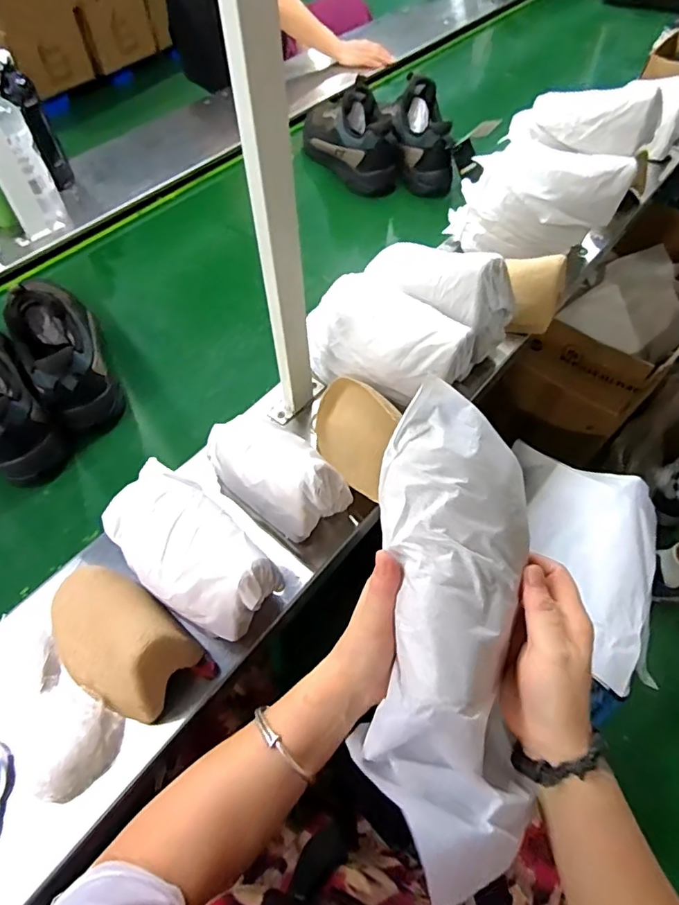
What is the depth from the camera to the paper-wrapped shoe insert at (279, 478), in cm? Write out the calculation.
Edges: (215, 425), (315, 529)
True span parallel to the image plane ≈ 16.8 cm
Apparent span = √((315 − 215)² + (529 − 425)²) = 144 px
Focal length ≈ 510 px
Distance from the camera = focal length × true span / apparent span = 510 × 16.8 / 144 = 59.5 cm
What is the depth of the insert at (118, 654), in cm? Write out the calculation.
Edges: (66, 578), (192, 669)
True span parallel to the image plane ≈ 15.4 cm
Apparent span = √((192 − 66)² + (669 − 578)²) = 155 px
Distance from the camera = focal length × true span / apparent span = 510 × 15.4 / 155 = 50.7 cm
